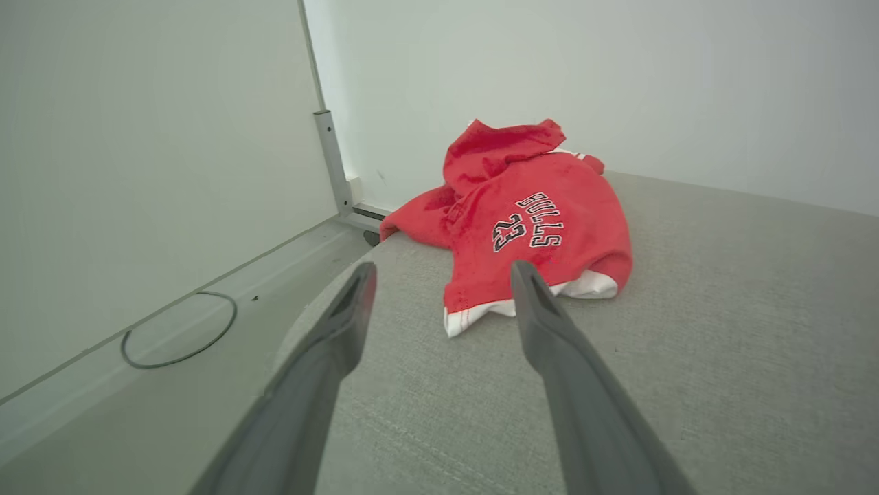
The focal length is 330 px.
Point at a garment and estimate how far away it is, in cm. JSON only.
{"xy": [529, 220], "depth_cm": 27.4}
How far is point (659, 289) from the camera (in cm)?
26.5
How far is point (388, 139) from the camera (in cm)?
95.1
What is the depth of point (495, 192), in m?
0.314
